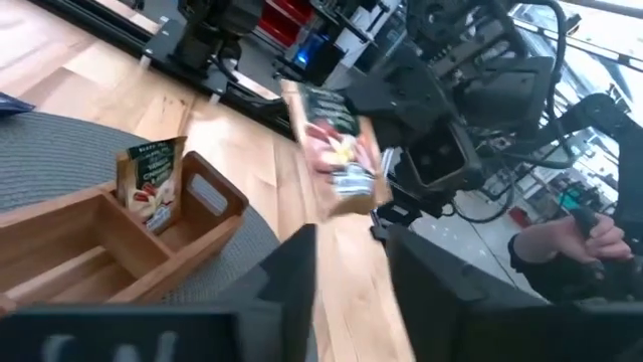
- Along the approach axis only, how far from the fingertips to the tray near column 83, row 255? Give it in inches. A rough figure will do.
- Around 4 inches
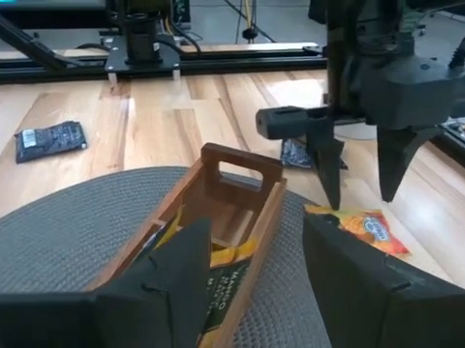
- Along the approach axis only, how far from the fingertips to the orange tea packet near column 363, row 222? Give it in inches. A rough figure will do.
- Around 6 inches
